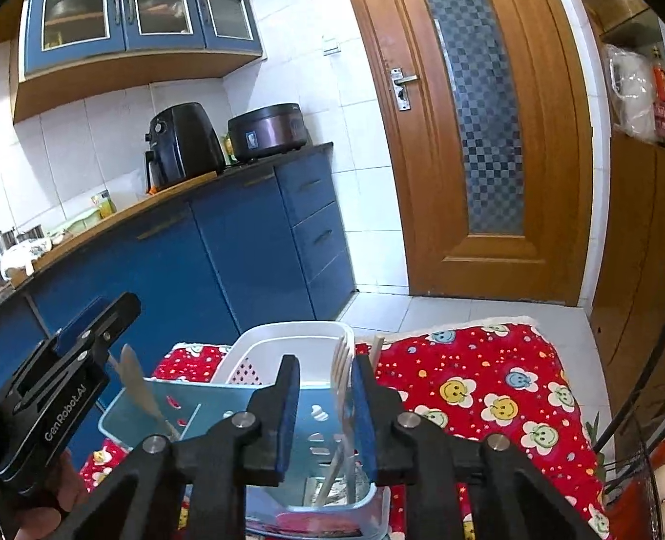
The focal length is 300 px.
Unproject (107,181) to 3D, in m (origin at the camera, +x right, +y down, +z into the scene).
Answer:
(-0.843, -0.352, 0.863)

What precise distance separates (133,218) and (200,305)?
0.975ft

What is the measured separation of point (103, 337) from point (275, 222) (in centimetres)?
90.9

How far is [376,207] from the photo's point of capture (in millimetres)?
1339

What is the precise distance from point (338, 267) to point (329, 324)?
3.674 ft

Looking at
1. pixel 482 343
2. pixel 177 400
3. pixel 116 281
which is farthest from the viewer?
pixel 116 281

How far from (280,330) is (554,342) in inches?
45.57

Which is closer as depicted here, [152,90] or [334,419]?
[334,419]

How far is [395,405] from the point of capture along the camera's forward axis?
0.281 feet

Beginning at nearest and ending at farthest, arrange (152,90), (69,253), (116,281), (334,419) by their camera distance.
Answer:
(334,419) → (69,253) → (116,281) → (152,90)

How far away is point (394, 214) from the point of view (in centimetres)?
131.9

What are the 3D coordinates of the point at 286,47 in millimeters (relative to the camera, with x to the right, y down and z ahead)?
(-203, -1047, 1101)

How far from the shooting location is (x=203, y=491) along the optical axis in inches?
1.87

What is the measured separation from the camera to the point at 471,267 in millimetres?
1231

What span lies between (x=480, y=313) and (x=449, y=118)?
839mm

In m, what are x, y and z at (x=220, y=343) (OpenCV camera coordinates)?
(-0.322, 0.210, 0.804)

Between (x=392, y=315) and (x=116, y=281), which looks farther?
(x=392, y=315)

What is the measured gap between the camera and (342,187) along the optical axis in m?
1.365

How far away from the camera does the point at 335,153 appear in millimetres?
1295

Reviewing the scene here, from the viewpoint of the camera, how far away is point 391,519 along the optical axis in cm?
17.7

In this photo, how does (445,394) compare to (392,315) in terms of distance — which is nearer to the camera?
(445,394)

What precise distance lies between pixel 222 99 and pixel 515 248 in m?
1.594

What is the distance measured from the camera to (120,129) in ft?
2.873
